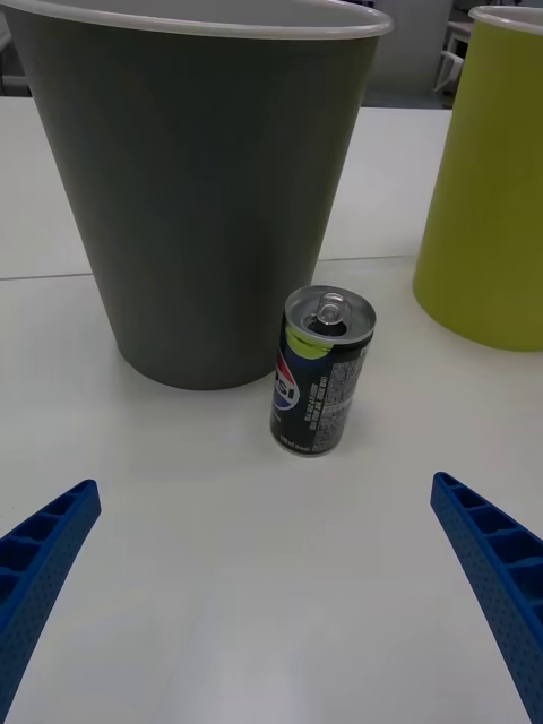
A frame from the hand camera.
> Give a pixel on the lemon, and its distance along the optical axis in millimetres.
I don't see a lemon.
> Point to a can.
(320, 385)
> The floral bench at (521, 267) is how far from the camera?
I don't see the floral bench anywhere in the frame.
> Which object, the gray bin at (204, 191) or the spot at (158, 434), has more distance to the camera?
The spot at (158, 434) is deeper.
> Calculate the distance from the spot at (473, 643) to the spot at (151, 498).
It's about 194 millimetres.
